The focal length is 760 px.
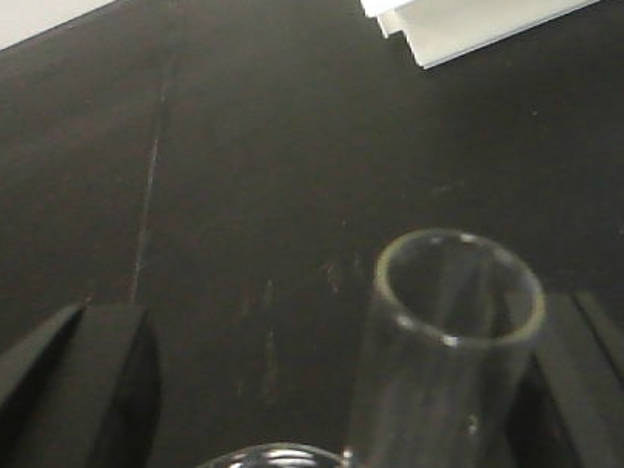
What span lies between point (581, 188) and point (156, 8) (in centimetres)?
40.0

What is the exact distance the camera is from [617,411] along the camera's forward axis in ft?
0.287

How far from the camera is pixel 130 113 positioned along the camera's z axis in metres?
0.481

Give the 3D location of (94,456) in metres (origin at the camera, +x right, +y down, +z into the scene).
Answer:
(-0.024, 0.024, 0.086)

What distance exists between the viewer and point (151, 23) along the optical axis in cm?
56.1

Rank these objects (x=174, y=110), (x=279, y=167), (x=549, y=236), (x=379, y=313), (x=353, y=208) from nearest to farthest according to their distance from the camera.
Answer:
(x=379, y=313) → (x=549, y=236) → (x=353, y=208) → (x=279, y=167) → (x=174, y=110)

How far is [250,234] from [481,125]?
11.6 cm

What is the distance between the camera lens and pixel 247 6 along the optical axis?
514 millimetres

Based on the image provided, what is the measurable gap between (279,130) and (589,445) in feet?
1.074

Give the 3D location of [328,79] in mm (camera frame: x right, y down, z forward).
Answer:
(9, -85, 409)

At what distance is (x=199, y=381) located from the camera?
30.3 centimetres

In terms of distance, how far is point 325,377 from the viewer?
27.9 centimetres

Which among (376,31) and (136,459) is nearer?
(136,459)

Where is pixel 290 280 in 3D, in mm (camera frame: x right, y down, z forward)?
(-9, 19, 320)

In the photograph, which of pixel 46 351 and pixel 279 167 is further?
pixel 279 167

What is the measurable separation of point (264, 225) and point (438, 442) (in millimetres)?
256

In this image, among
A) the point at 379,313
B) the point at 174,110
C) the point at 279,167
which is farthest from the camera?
the point at 174,110

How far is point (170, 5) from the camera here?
0.571 m

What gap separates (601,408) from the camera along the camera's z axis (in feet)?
0.289

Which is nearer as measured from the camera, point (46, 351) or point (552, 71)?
point (46, 351)

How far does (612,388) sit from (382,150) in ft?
0.868

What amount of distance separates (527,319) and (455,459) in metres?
0.021

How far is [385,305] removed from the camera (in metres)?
0.096
